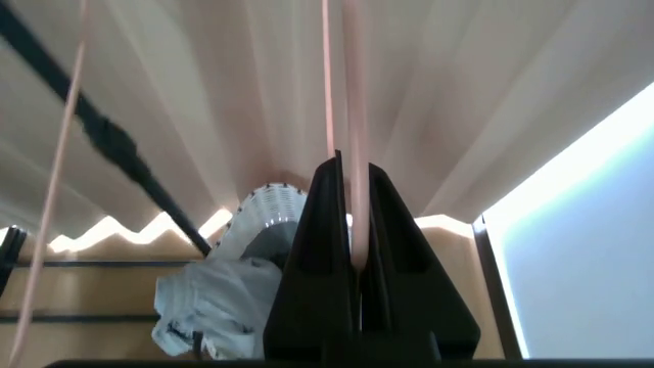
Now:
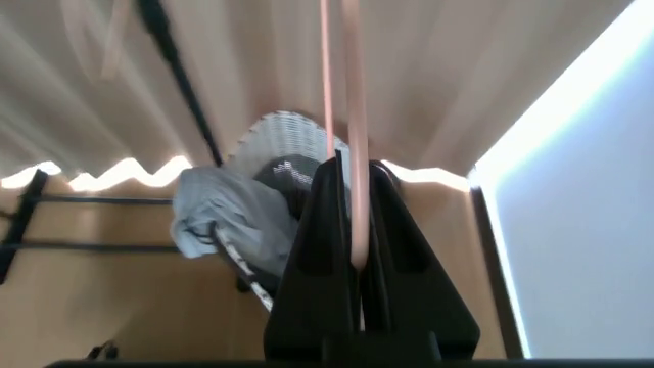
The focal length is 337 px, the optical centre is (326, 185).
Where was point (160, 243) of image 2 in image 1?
[146, 311]
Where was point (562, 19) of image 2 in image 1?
[578, 88]
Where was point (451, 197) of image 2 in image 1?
[454, 243]
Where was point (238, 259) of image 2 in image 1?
out of view
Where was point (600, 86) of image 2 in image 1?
[618, 150]
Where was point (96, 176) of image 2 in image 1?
[74, 238]
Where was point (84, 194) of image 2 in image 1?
[63, 257]
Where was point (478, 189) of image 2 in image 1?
[484, 234]
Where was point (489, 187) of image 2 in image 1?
[497, 237]
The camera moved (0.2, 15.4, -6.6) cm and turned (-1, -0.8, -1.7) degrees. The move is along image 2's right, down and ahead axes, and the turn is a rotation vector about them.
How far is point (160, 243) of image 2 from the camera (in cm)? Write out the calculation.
Same point in image 1: (146, 311)
Lens distortion: small
Without the rotation = (146, 311) rotated by (1, 0.8, 1.7) degrees = (150, 298)
Parallax in y = 298 - 243 = 55 px
Pixels from centre = 298 - 185 = 113 px
Depth = (focal length * move down - pixels from centre * move ahead) / parallax = (337 * 15.4 - 113 * (-6.6)) / 55 = (5189.8 - (-745.8)) / 55 = 5935.6 / 55 = 107.9 cm
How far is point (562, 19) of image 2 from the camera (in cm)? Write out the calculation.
Same point in image 1: (578, 88)
Lens distortion: small
Without the rotation = (578, 88) rotated by (1, 0.8, 1.7) degrees = (590, 88)
Parallax in y = 88 - 19 = 69 px
Pixels from centre = 88 - 185 = -97 px
Depth = (focal length * move down - pixels from centre * move ahead) / parallax = (337 * 15.4 - (-97) * (-6.6)) / 69 = (5189.8 - 640.2) / 69 = 4549.6 / 69 = 65.9 cm
